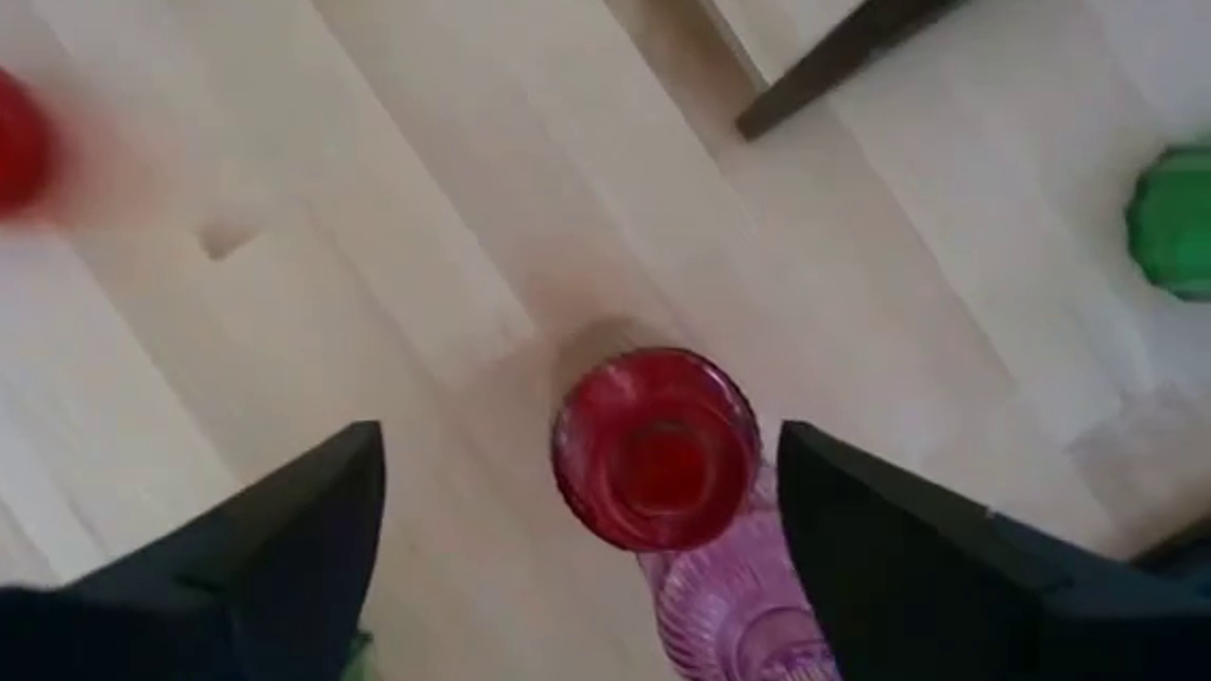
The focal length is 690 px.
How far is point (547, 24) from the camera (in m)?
0.270
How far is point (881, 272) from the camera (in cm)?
26.6
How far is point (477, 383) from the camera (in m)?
0.283
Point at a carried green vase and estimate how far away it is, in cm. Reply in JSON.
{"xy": [1171, 208], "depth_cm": 24.6}
